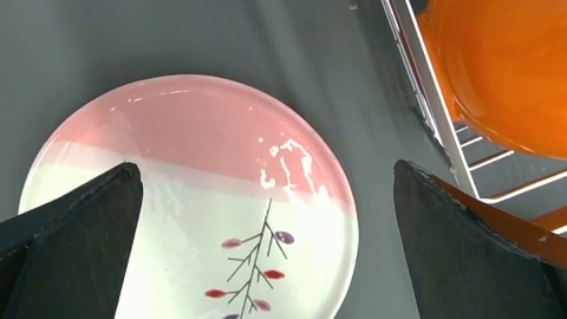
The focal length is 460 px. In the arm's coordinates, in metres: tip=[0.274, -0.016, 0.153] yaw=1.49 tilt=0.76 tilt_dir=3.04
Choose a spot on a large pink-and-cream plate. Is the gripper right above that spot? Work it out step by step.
Large pink-and-cream plate: at (239, 273)
Spot straight below the gripper: (262, 122)
Error right in the image ~ -0.014 m
Error up in the image ~ -0.098 m
Image right, in the arm's axes = (cos(yaw), sin(yaw)) = (cos(1.49), sin(1.49)) = (0.081, 0.997)
Image up, in the arm's axes = (-sin(yaw), cos(yaw)) = (-0.997, 0.081)
Move = error right * image right + error up * image up = -0.014 * (0.081, 0.997) + (-0.098) * (-0.997, 0.081) = (0.097, -0.022) m
Target = tip + move = (0.274, -0.016) + (0.097, -0.022) = (0.371, -0.038) m
Length of the move = sqrt(0.097**2 + (-0.022)**2) = 0.099 m
Lined up (within 0.02 m)? 0.099 >= 0.02, so no
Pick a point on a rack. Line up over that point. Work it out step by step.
Rack: at (477, 161)
Spot straight below the gripper: (262, 122)
Error right in the image ~ 0.138 m
Error up in the image ~ -0.027 m
Image right, in the arm's axes = (cos(yaw), sin(yaw)) = (cos(1.49), sin(1.49)) = (0.081, 0.997)
Image up, in the arm's axes = (-sin(yaw), cos(yaw)) = (-0.997, 0.081)
Move = error right * image right + error up * image up = 0.138 * (0.081, 0.997) + (-0.027) * (-0.997, 0.081) = (0.038, 0.135) m
Target = tip + move = (0.274, -0.016) + (0.038, 0.135) = (0.312, 0.119) m
Length of the move = sqrt(0.038**2 + 0.135**2) = 0.140 m
Lined up to begin with (within 0.02 m)? 0.140 >= 0.02, so no
